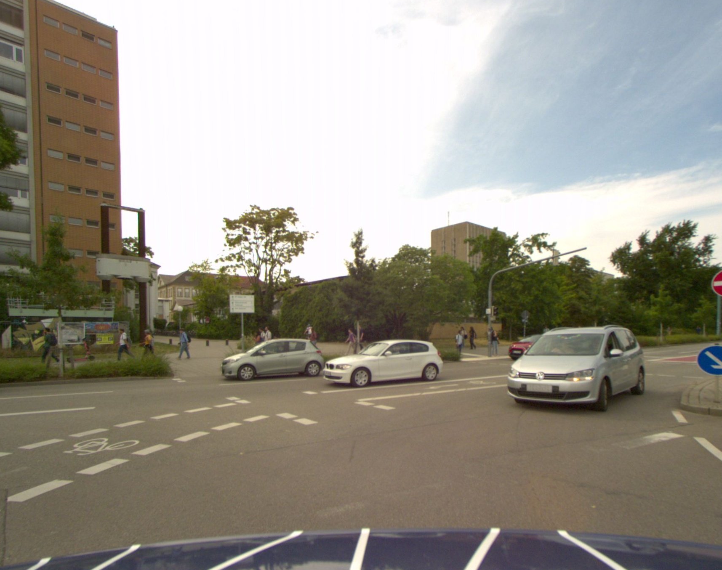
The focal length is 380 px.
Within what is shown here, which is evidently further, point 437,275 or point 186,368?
point 437,275

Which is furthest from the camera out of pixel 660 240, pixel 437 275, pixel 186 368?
pixel 660 240

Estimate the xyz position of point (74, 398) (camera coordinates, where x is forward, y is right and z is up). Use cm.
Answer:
(1083, -825, -328)

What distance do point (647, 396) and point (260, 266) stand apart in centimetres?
4528

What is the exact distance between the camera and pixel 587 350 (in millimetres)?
9925

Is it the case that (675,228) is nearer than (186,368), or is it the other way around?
(186,368)

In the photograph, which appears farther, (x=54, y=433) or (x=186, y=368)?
(x=186, y=368)

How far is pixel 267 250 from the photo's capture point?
154 ft

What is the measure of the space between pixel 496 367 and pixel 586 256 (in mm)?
42044

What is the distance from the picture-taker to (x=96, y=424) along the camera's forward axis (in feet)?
24.3

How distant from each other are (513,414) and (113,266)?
30750mm

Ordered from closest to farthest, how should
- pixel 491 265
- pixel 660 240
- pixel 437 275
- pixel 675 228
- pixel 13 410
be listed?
pixel 13 410 → pixel 437 275 → pixel 491 265 → pixel 660 240 → pixel 675 228

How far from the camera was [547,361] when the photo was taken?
811 cm

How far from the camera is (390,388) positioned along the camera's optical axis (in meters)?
11.5

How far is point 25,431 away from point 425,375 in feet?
32.8

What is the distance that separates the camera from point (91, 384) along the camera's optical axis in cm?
1344

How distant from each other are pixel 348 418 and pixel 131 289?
73499 millimetres

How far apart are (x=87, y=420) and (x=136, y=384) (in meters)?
6.50

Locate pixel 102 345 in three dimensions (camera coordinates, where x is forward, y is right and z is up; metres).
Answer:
(22.95, -15.52, -3.72)

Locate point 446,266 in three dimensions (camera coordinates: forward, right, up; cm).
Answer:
(3013, 666, 130)

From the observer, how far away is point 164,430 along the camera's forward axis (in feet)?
22.4

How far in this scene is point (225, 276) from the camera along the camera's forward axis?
178 feet

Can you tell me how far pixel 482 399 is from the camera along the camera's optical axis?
30.3 ft
